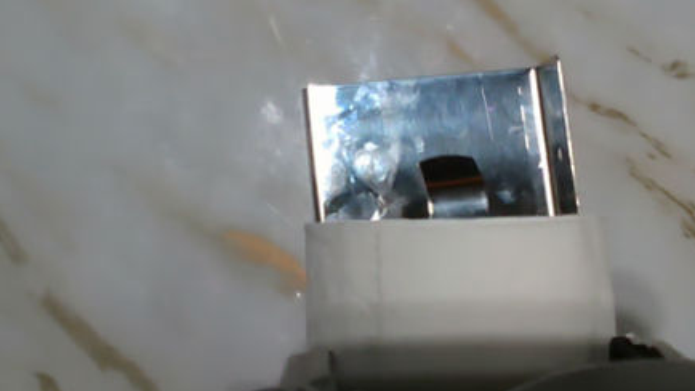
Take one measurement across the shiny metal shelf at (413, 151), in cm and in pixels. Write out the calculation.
True span ≈ 10.5 cm
Edge pixels: (310, 161), (568, 137)
Apparent span = √((568 − 310)² + (161 − 137)²) = 259 px
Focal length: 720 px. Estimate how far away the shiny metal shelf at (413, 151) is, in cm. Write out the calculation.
Distance from the camera = focal length × true span ÷ apparent span = 720 × 10.5 ÷ 259 = 29.2 cm
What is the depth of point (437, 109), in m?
0.293
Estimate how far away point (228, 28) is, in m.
0.298
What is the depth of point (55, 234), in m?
0.291
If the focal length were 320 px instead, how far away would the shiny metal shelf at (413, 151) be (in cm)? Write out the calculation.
Distance from the camera = focal length × true span ÷ apparent span = 320 × 10.5 ÷ 259 = 13.0 cm
